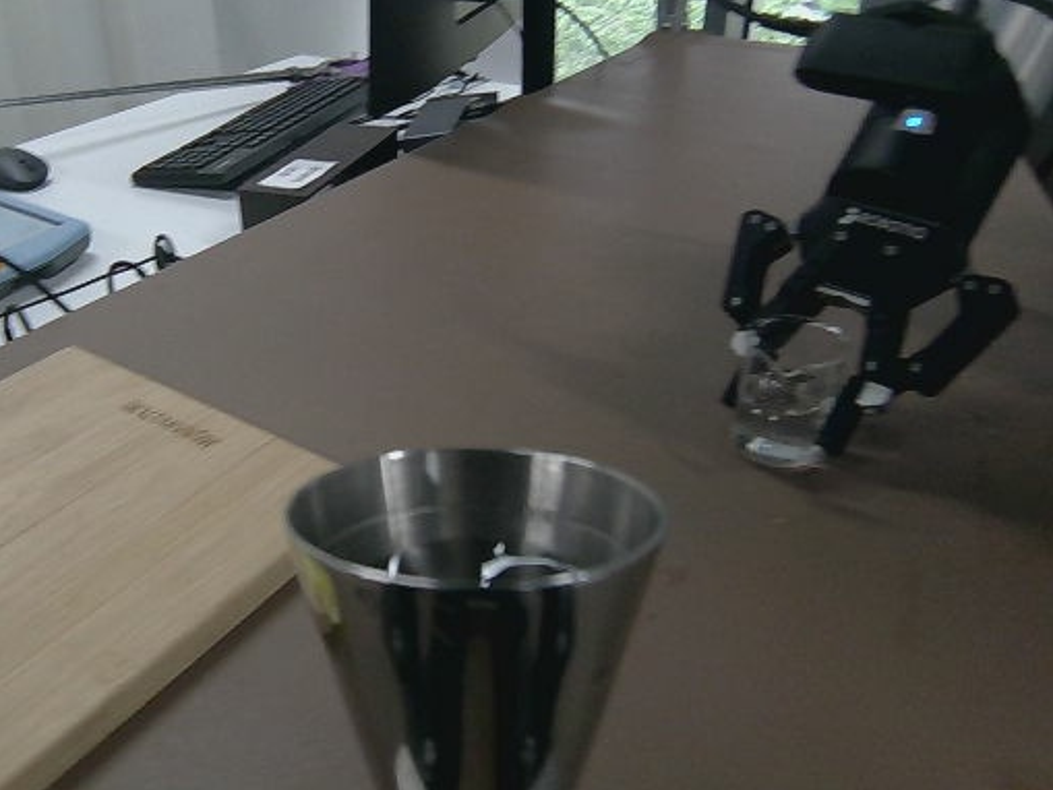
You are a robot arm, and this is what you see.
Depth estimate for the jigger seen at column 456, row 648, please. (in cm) 14.8 cm
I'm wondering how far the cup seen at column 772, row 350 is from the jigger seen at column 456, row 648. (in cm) 36.7 cm
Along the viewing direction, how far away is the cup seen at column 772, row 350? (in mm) 468 mm
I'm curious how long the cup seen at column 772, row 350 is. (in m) 0.073 m
